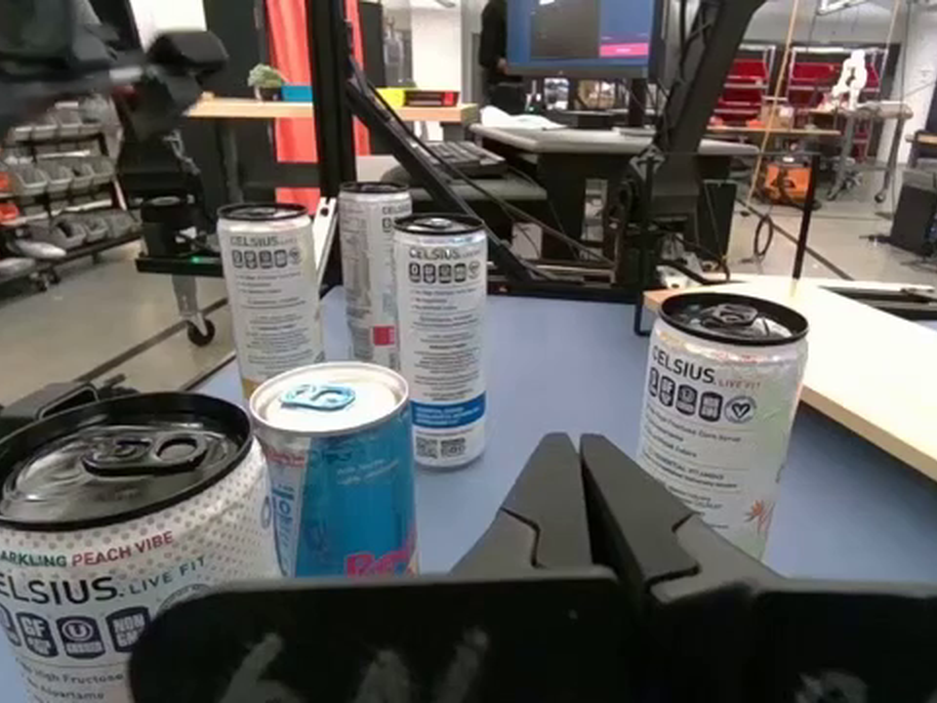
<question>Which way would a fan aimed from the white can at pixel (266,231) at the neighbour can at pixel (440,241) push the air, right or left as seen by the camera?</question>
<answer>right</answer>
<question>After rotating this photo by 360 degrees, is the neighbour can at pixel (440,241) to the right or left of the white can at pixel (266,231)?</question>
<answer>right</answer>
